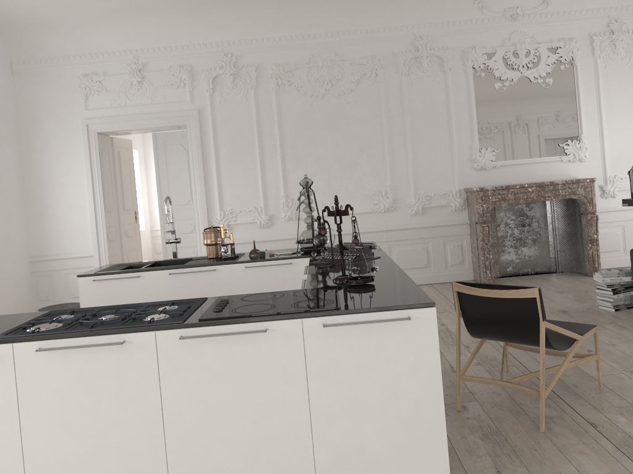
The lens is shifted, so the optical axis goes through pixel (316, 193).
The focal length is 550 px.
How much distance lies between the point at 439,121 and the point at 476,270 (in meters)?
2.01

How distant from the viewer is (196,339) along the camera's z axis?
2.34 metres

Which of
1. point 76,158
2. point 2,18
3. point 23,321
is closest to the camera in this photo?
point 23,321

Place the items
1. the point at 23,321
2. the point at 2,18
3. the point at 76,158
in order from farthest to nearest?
the point at 76,158 → the point at 2,18 → the point at 23,321

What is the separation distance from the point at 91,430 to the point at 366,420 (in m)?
1.18

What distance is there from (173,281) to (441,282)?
4.07 metres

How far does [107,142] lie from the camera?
7766 mm

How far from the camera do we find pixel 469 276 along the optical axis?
287 inches

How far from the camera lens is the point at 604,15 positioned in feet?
23.7

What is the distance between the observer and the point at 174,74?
7275 millimetres

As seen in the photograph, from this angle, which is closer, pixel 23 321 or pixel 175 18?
pixel 23 321

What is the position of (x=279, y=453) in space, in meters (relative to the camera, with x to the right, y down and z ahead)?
(-0.16, 1.12, 2.35)

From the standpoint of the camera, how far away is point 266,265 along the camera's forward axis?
435 centimetres

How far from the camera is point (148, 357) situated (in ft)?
7.70

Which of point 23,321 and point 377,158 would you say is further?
point 377,158

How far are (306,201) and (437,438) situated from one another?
2.49m

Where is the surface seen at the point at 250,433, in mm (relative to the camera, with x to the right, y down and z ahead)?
(-283, 1033, 2347)

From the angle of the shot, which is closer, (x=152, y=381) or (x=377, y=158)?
(x=152, y=381)

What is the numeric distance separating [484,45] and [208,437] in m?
6.37

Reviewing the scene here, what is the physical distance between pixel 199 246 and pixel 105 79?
2.57 meters

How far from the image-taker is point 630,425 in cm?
293

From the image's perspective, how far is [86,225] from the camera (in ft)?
24.1

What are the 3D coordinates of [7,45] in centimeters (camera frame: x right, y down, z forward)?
(-407, -196, 721)
